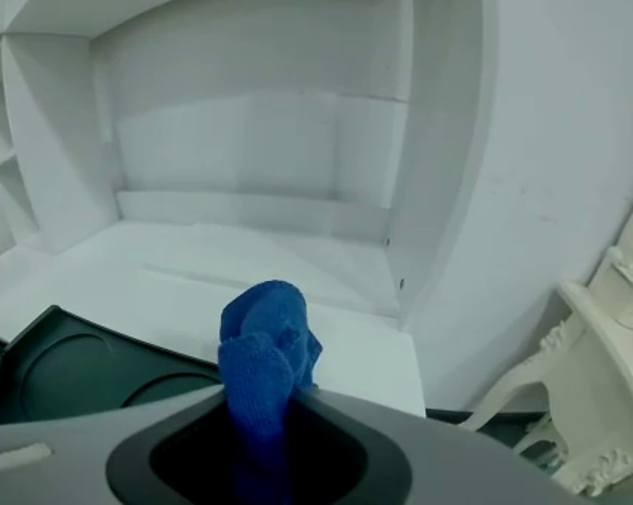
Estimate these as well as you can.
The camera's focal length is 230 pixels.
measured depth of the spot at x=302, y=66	35.5 cm
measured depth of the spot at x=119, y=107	39.4 cm
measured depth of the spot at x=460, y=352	61.8 cm
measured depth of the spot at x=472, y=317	55.6 cm
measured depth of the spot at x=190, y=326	23.3 cm
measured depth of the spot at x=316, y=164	43.5 cm
